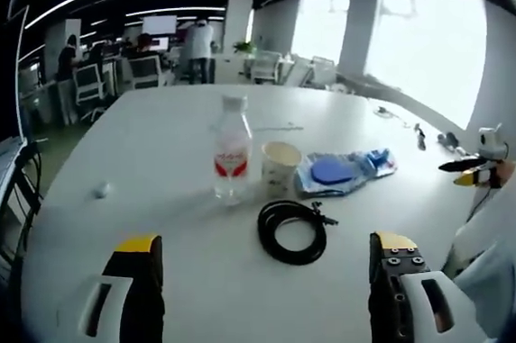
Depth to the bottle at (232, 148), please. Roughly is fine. Approximately 25 cm
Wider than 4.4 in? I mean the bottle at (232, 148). No
